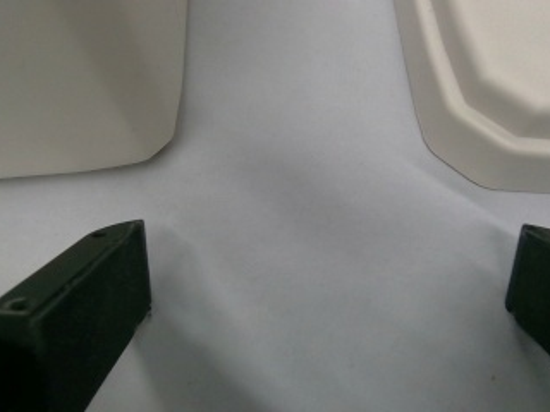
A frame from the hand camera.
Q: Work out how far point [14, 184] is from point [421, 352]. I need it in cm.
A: The vector from point [14, 184] to point [421, 352] has a length of 15.8 centimetres.
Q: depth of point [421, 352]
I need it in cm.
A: Point [421, 352] sits 11.8 centimetres from the camera.
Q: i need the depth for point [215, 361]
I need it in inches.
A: Relative to the camera, point [215, 361] sits at a depth of 4.6 inches.
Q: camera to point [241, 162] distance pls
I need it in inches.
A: The z-distance from the camera to point [241, 162] is 5.8 inches.
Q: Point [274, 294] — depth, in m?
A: The depth of point [274, 294] is 0.126 metres.
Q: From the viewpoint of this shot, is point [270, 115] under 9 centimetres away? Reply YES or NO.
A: NO.
